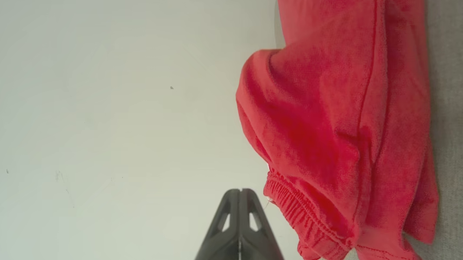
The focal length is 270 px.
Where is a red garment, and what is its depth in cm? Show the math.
Location: (333, 93)
Opposite edges: (245, 134), (429, 121)
Span in pixels = √((429 - 245)² + (134 - 121)²) = 184 px
True span ≈ 13.3 cm
Depth = focal length · true span / span in pixels = 270 · 13.3 / 184 = 19.5 cm
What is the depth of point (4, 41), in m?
0.49
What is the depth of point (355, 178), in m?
0.18
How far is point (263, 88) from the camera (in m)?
0.20
